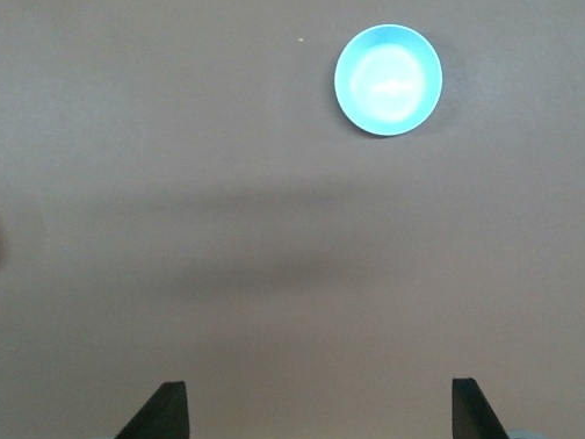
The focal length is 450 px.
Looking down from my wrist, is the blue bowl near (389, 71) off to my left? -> No
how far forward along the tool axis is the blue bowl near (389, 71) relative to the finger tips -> 15.6 inches
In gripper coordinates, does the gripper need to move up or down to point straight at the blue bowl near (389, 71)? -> Up
